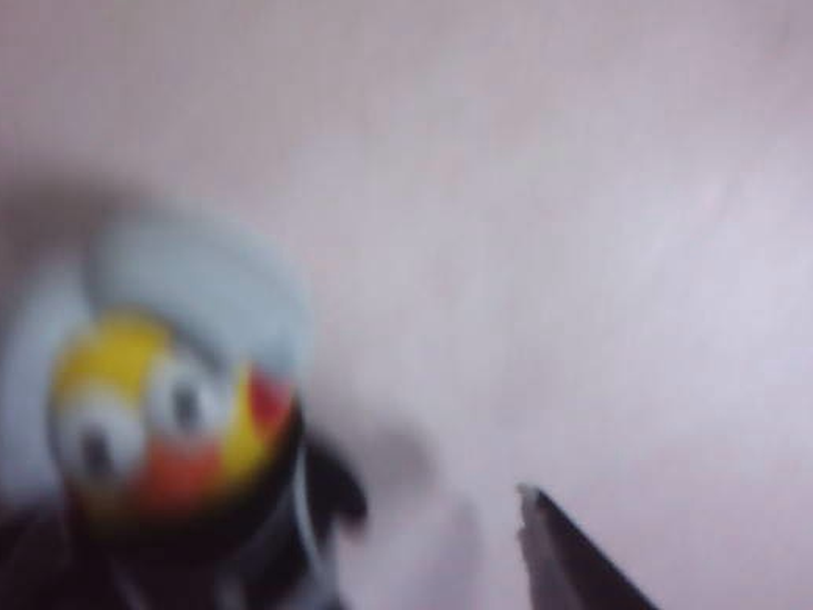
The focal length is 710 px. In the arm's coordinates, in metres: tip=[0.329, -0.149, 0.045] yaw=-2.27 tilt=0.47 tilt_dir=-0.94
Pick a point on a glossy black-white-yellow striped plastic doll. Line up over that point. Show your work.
Glossy black-white-yellow striped plastic doll: at (158, 429)
Going straight down, the gripper lands at: (280, 479)
Gap right in the picture ≈ -0.015 m
Gap up in the picture ≈ 0.016 m
Picture right, in the arm's axes = (cos(yaw), sin(yaw)) = (cos(-2.27), sin(-2.27)) = (-0.644, -0.765)
Picture up, in the arm's axes = (-sin(yaw), cos(yaw)) = (0.765, -0.644)
Move = gap right * picture right + gap up * picture up = -0.015 * (-0.644, -0.765) + 0.016 * (0.765, -0.644) = (0.022, 0.001) m
Goal = tip + move = (0.329, -0.149) + (0.022, 0.001) = (0.351, -0.148) m
Distance to move = sqrt(0.022^2 + 0.001^2) = 0.022 m
Already lined up (within 0.02 m)? 0.022 >= 0.02, so no
